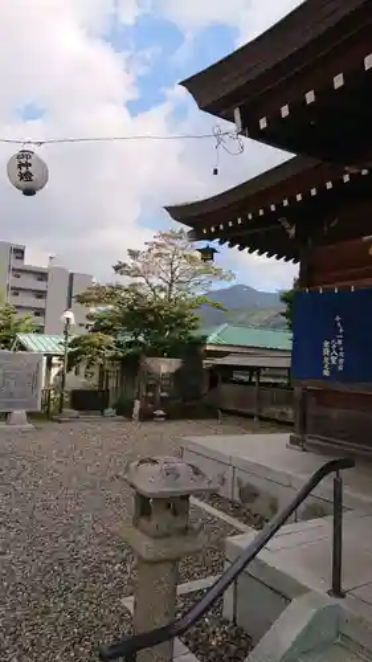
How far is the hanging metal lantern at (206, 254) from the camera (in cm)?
663.7
